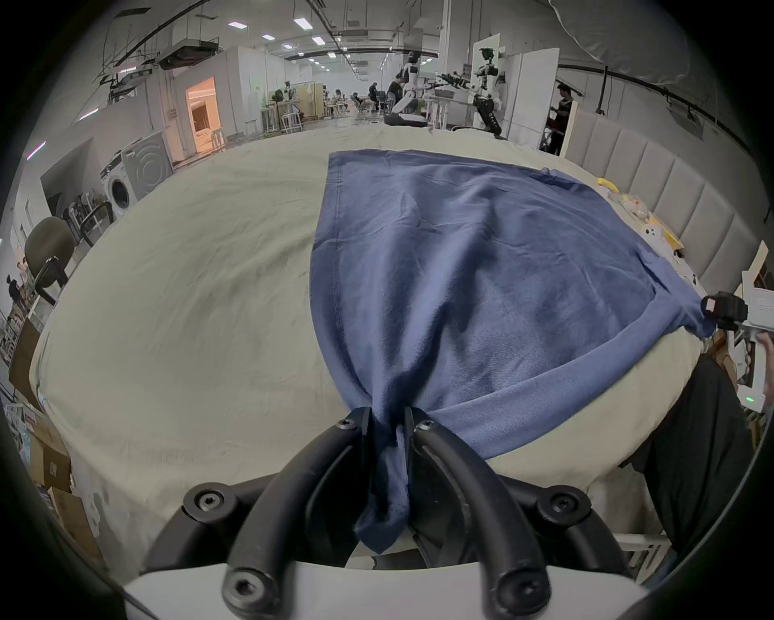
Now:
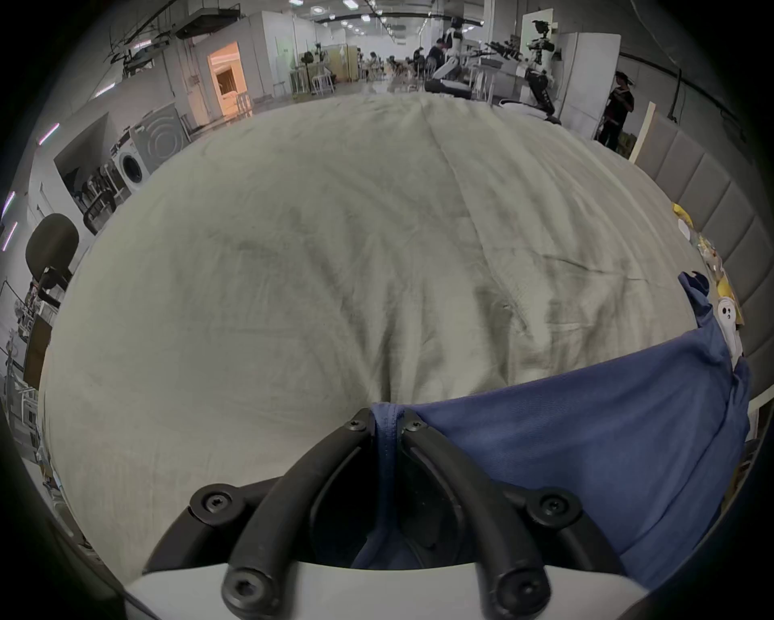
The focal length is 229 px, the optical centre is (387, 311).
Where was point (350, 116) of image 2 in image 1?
[327, 141]
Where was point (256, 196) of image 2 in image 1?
[283, 171]
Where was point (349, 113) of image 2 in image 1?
[327, 139]
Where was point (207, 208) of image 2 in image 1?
[248, 179]
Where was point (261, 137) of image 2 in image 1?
[267, 153]
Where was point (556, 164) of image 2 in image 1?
[462, 154]
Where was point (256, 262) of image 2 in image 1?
[294, 184]
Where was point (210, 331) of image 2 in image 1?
[273, 201]
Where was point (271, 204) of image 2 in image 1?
[295, 172]
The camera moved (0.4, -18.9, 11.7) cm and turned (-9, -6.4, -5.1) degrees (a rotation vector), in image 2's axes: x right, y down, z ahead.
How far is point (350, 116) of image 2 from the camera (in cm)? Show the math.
In image 1: (327, 141)
Lens distortion: too large to triangulate
Estimated depth ≈ 31.5 cm
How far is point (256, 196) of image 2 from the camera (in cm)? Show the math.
In image 1: (283, 171)
Lens distortion: too large to triangulate
Estimated depth ≈ 17.4 cm
